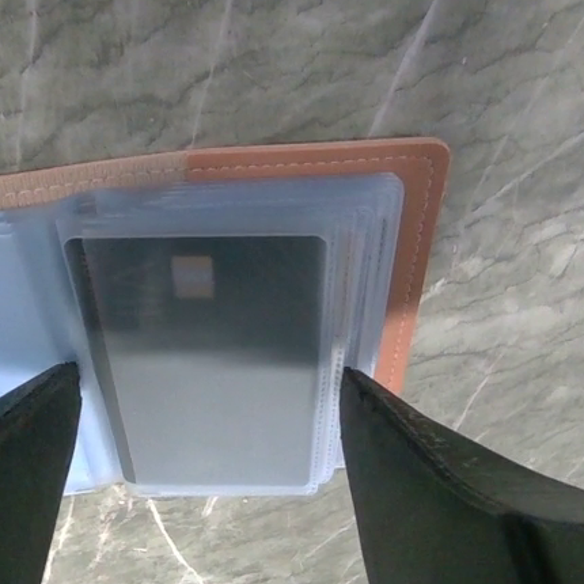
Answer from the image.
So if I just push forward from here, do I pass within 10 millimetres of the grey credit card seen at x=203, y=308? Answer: no
